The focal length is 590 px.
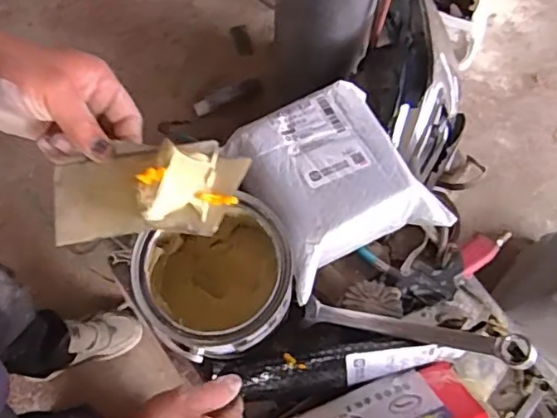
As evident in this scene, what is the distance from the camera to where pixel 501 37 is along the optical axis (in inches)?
65.74

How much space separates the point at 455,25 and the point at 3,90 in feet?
4.268

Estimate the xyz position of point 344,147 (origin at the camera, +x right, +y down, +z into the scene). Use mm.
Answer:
(72, -68, 646)

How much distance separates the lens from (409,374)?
0.628 meters

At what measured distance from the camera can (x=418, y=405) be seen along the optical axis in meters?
0.600

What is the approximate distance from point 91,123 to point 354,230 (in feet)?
0.964

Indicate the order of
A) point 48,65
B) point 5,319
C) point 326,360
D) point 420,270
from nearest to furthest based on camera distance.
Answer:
1. point 48,65
2. point 326,360
3. point 420,270
4. point 5,319

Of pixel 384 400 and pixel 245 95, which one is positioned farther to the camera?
pixel 245 95

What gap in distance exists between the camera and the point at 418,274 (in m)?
0.680

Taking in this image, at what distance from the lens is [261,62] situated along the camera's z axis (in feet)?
5.201

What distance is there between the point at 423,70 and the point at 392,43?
11.5 cm

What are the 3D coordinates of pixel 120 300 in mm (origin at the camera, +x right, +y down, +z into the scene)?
(-369, 214, 1378)

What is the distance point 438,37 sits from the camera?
1.206 m

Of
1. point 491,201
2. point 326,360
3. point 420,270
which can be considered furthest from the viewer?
point 491,201

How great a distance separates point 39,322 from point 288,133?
29.39 inches

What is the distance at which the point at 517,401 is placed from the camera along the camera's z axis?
0.683 metres

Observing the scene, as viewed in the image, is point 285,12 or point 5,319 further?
point 285,12

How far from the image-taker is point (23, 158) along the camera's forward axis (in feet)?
4.736

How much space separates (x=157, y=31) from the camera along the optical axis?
5.704 ft

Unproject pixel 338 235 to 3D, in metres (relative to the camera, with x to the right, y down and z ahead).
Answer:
(0.063, 0.028, 0.618)

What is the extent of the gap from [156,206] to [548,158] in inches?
54.34

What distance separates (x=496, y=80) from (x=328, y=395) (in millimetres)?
1252

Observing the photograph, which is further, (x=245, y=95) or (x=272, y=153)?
(x=245, y=95)
